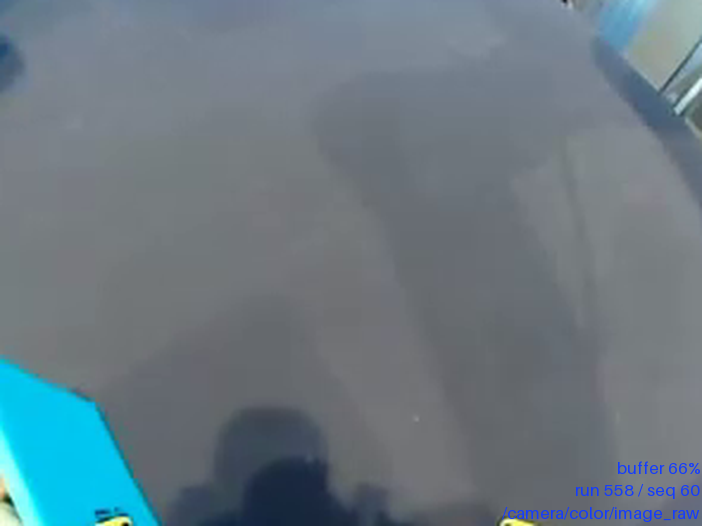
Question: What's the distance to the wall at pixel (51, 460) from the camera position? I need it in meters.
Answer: 0.176 meters.

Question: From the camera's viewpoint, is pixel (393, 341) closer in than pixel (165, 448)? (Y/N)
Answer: N.

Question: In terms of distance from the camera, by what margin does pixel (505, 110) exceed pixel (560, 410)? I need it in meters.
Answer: 0.112 meters.

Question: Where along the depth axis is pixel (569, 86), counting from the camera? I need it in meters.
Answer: 0.465 meters.

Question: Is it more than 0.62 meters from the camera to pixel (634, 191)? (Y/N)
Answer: N.

